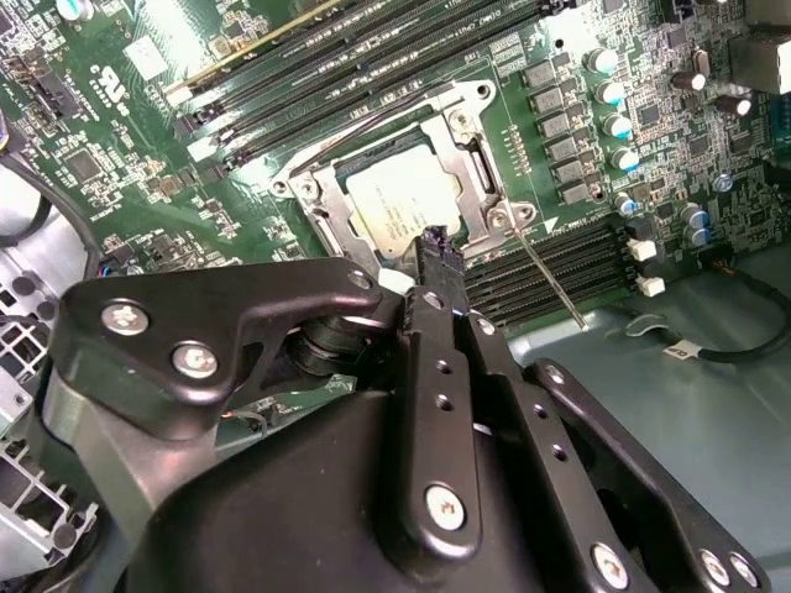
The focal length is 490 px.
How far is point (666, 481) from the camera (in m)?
0.096
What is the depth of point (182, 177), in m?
0.212
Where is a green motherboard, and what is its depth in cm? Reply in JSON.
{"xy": [190, 120], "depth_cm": 18.5}
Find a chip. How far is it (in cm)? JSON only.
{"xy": [80, 163], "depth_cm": 21.1}
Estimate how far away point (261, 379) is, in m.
0.101
